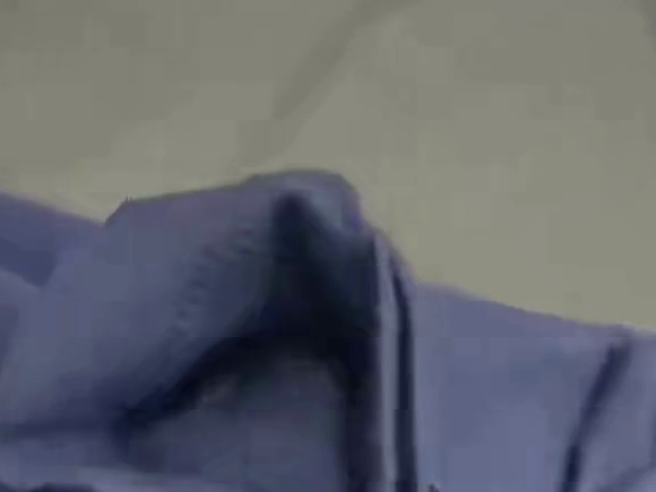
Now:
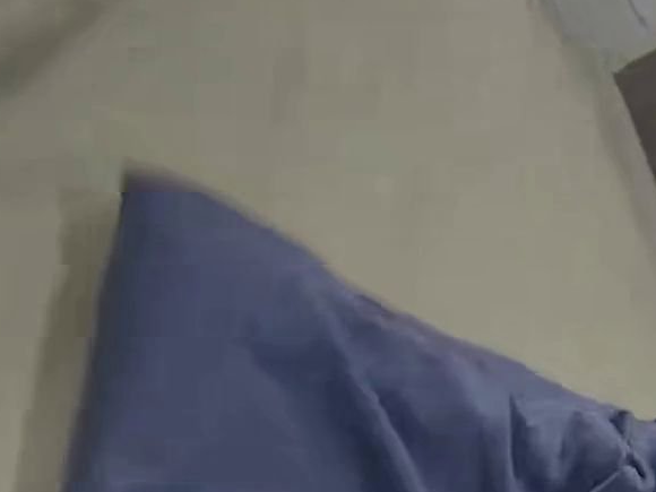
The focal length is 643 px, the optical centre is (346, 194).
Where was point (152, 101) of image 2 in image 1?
out of view
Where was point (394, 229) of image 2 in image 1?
[292, 115]
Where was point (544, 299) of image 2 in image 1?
[556, 186]
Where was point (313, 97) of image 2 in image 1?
out of view
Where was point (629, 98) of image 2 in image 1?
out of view
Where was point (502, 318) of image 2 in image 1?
[486, 224]
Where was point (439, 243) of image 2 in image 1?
[379, 128]
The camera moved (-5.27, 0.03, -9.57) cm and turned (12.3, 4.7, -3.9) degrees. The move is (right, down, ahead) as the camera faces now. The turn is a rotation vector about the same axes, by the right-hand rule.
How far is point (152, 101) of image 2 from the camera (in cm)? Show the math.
Same point in image 1: out of view, so can't triangulate
Depth ≈ 19.8 cm
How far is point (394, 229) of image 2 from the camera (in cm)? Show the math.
Same point in image 1: (292, 115)
Lens distortion: small
With the camera's turn undone = (292, 115) rotated by (-12.3, -4.7, 3.9) degrees = (239, 248)
Shift in x = 239 − 394 = -155 px
Pixels from centre = 239 − 346 = -107 px
Depth = (focal length × move right − pixels from centre × move ahead) ÷ shift = (643 × (-5.27) − (-107) × (-9.57)) ÷ (-155) = (-3388.61 − 1023.99) ÷ (-155) = -4412.6 ÷ (-155) = 28.5 cm
